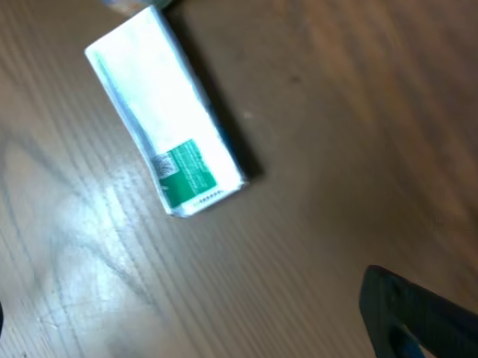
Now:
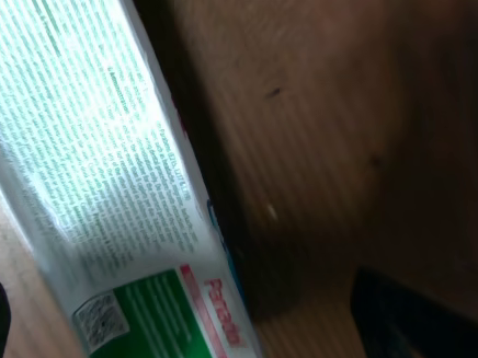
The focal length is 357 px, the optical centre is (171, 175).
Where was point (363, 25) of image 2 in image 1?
[279, 17]
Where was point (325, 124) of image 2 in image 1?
[268, 67]
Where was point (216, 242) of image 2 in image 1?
[212, 123]
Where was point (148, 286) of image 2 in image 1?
[182, 148]
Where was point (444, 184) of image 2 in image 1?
[339, 88]
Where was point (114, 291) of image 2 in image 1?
[167, 152]
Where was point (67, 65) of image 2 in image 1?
[143, 55]
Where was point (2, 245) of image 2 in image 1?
[118, 153]
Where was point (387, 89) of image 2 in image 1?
[298, 45]
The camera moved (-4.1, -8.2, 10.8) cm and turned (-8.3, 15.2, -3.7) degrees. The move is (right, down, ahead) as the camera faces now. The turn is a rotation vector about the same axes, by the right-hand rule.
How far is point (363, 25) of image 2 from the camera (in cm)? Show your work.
Match in image 1: (279, 17)
Lens distortion: small
With the camera's turn undone = (279, 17) rotated by (8.3, -15.2, 3.7) degrees = (197, -35)
Parallax in x = 197 - 363 = -166 px
Pixels from centre = 197 - 171 = 26 px
Depth = (focal length * move right - pixels from centre * move ahead) / parallax = (357 * (-4.1) - 26 * 10.8) / (-166) = (-1463.7 - 280.8) / (-166) = -1744.5 / (-166) = 10.5 cm
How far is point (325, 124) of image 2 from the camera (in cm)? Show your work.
Match in image 1: (268, 67)
Lens distortion: small
With the camera's turn undone = (268, 67) rotated by (8.3, -15.2, 3.7) degrees = (182, 17)
Parallax in x = 182 - 325 = -143 px
Pixels from centre = 182 - 171 = 11 px
Depth = (focal length * move right - pixels from centre * move ahead) / parallax = (357 * (-4.1) - 11 * 10.8) / (-143) = (-1463.7 - 118.8) / (-143) = -1582.5 / (-143) = 11.1 cm
